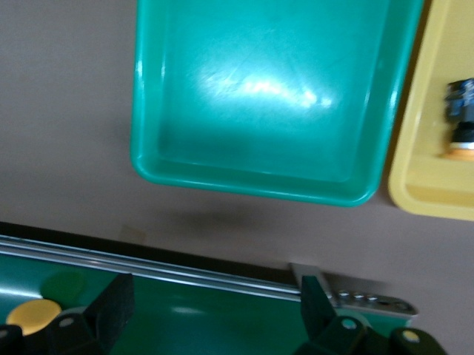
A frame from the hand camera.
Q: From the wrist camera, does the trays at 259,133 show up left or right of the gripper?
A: That's right.
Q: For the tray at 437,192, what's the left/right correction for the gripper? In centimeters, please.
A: Just about 23.3 cm right.
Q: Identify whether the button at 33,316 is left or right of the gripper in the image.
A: For the button at 33,316, it's left.
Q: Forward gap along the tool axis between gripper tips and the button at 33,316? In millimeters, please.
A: 92 mm forward.
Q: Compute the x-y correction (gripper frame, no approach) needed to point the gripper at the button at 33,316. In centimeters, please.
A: Move 17.8 cm left and 7.9 cm down.
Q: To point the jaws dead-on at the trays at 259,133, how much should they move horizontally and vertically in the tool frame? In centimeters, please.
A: The gripper should go 3.4 cm right and 9.1 cm up.
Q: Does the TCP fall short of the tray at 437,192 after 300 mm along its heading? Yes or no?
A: No.
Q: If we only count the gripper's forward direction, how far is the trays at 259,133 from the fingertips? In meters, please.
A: 0.150 m more.
